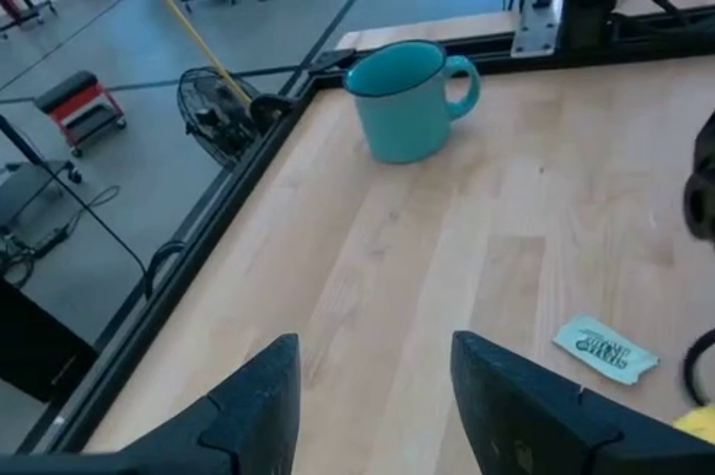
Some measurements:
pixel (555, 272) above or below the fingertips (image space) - Above.
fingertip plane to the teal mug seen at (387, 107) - 42.3 centimetres.
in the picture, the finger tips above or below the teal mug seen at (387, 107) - Below.
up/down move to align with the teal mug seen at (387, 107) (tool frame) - Up: 4.4 centimetres.
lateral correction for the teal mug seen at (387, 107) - Right.
